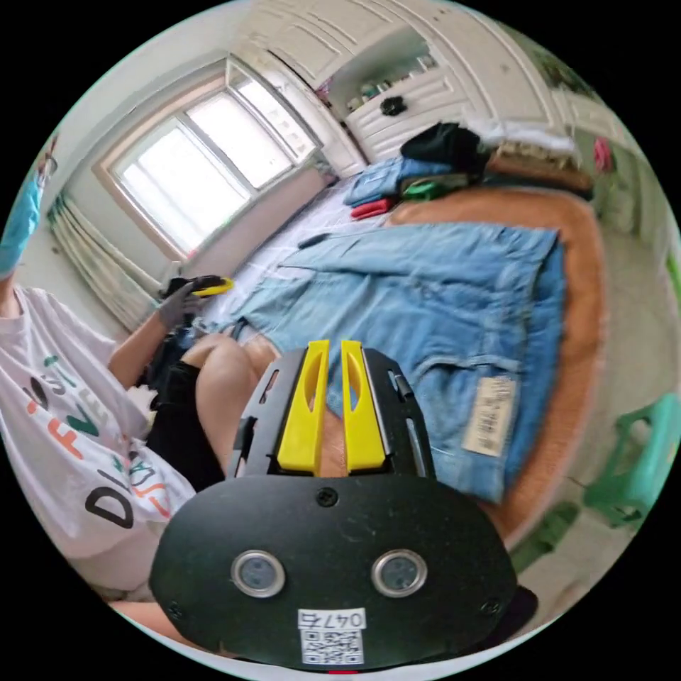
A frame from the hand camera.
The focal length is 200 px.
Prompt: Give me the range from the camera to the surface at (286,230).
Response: 1565mm, roughly.

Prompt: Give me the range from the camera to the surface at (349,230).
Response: 757mm, roughly.

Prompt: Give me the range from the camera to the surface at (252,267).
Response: 1417mm, roughly.

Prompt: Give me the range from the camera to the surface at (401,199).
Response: 653mm, roughly.

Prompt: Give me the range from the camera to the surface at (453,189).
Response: 513mm, roughly.

